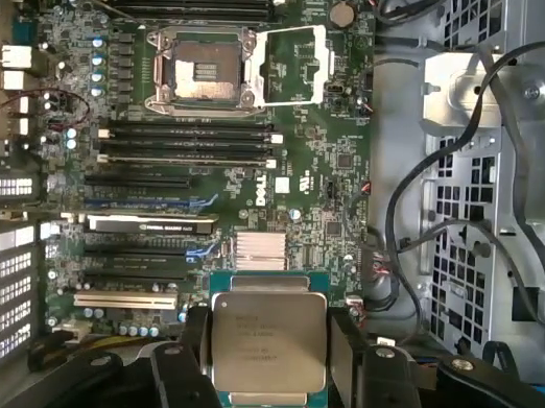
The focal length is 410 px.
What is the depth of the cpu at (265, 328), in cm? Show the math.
Actual span ≈ 4.9 cm
Endpoints: (265, 272), (265, 403)
Span in pixels = 403 − 272 = 131 px
Depth = focal length × actual span / span in pixels = 410 × 4.9 / 131 = 15.3 cm
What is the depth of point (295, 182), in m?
0.359
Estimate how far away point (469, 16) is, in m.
0.321
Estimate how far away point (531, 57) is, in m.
0.275
